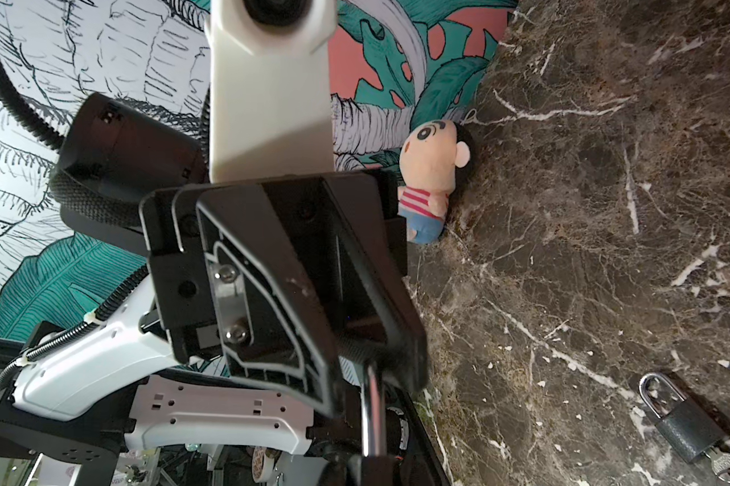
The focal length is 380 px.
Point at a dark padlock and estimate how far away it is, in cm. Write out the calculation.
Pixel: (687, 427)
Edge pixels: (659, 430), (692, 400)
Size in the image = sqrt((692 - 659)^2 + (430 - 400)^2) = 45 px
Actual size: about 3.0 cm
Distance = focal length * actual size / size in the image = 380 * 3.0 / 45 = 25.3 cm
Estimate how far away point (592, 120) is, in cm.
41.3
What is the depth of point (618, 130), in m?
0.383
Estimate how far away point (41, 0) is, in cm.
47.0
